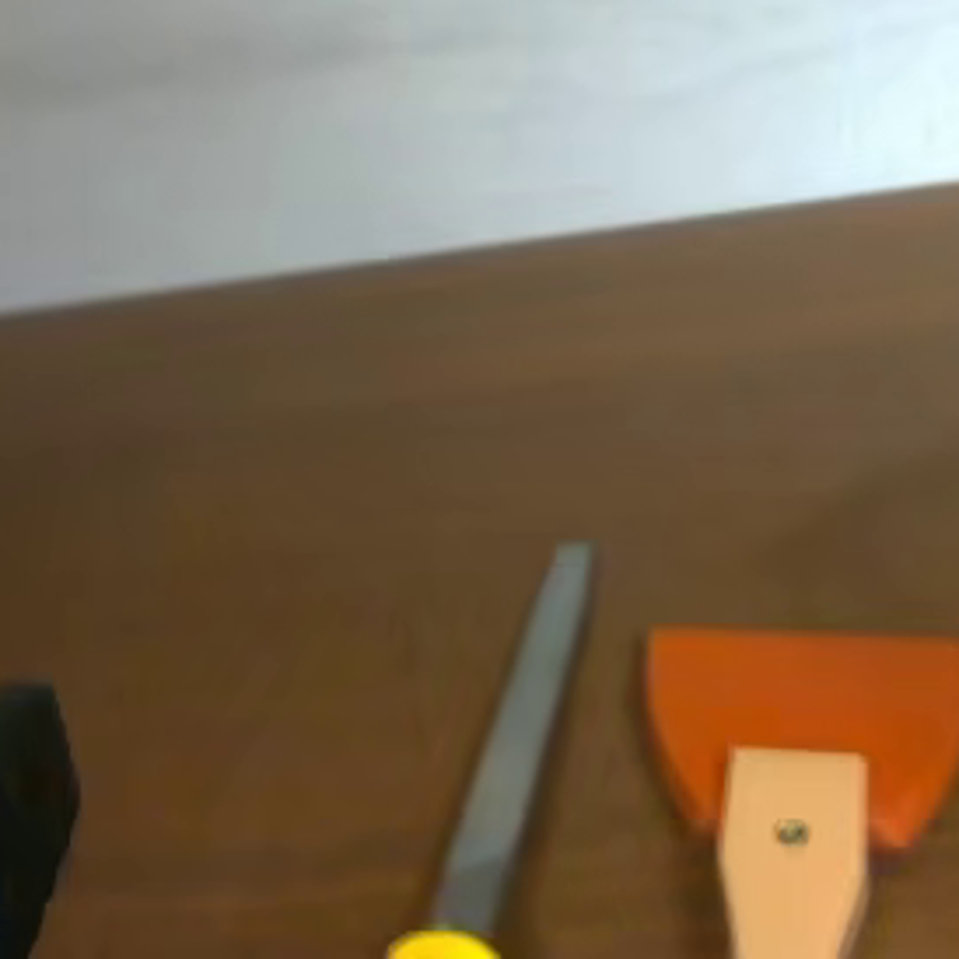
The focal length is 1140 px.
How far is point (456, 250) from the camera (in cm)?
64.9
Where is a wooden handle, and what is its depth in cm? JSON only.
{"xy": [796, 813], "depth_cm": 27.9}
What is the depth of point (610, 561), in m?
0.394
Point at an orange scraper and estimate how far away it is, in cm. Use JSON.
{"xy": [810, 726], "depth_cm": 31.1}
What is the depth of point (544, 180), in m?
0.629
